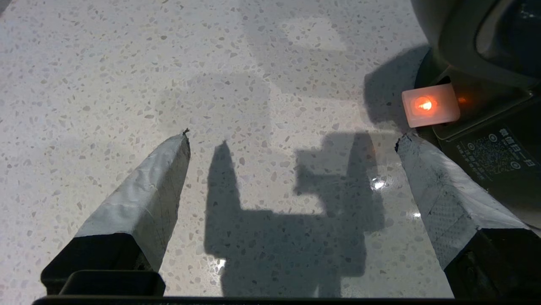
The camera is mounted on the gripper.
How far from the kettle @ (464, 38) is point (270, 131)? 108 millimeters
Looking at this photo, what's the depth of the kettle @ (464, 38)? 79 millimeters
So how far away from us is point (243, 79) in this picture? 178 millimeters
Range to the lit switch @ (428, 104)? 124 millimeters
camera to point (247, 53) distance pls 182 millimeters
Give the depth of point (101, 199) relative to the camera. 165 millimeters
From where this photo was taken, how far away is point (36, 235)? 162 millimeters
